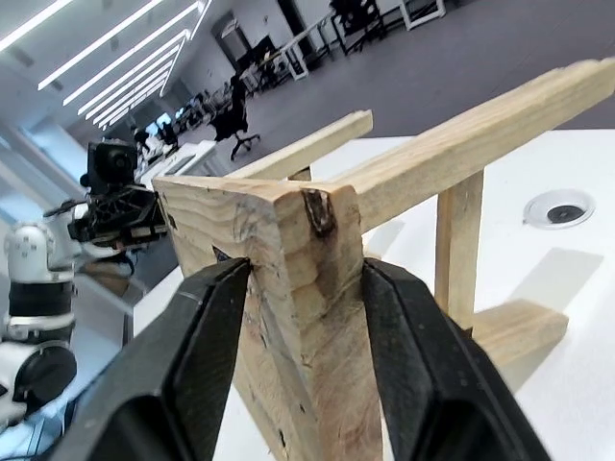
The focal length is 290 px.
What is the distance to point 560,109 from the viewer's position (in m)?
0.126

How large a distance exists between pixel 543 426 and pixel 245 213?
9.15 inches

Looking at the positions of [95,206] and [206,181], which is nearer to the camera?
[206,181]

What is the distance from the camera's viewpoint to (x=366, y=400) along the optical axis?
101 mm

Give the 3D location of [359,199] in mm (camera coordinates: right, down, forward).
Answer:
(17, -15, 93)

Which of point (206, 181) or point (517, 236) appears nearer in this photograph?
point (206, 181)

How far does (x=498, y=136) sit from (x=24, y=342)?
20.63 inches

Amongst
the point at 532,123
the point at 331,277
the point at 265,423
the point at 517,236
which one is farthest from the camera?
the point at 517,236

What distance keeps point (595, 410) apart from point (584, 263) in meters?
0.124

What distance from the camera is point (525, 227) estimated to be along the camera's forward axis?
0.990ft

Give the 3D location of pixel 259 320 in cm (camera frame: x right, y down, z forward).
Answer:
(-1.8, 2.9, 11.4)

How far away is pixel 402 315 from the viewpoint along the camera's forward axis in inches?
2.51

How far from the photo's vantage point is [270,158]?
245 mm

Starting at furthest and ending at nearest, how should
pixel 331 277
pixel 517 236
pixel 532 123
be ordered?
pixel 517 236
pixel 532 123
pixel 331 277

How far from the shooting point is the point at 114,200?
310mm

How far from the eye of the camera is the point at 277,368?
11.6 cm

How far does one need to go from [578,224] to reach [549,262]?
0.171 ft

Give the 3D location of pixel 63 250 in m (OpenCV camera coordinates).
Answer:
(-0.296, 0.003, 0.357)

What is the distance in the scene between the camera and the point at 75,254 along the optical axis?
1.171ft

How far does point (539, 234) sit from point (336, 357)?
0.978ft

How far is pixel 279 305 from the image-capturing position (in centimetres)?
8.9

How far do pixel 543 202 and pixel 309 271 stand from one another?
34.6 cm

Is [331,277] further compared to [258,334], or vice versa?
[258,334]
